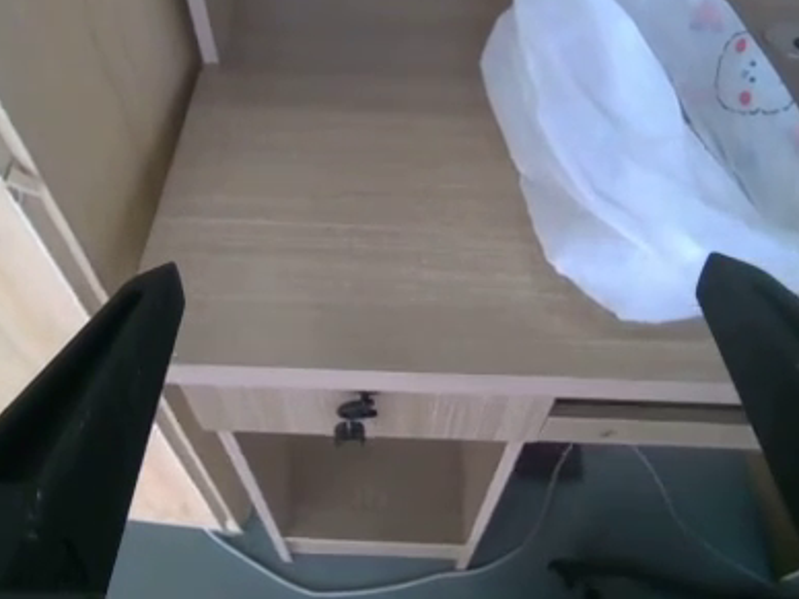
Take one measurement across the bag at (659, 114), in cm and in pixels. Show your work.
True size ≈ 22.5 cm
Edges: (516, 165), (778, 72)
Apparent size = √((778 − 516)² + (165 − 72)²) = 278 px
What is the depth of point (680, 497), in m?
1.129
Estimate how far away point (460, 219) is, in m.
0.538
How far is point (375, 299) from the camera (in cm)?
49.4
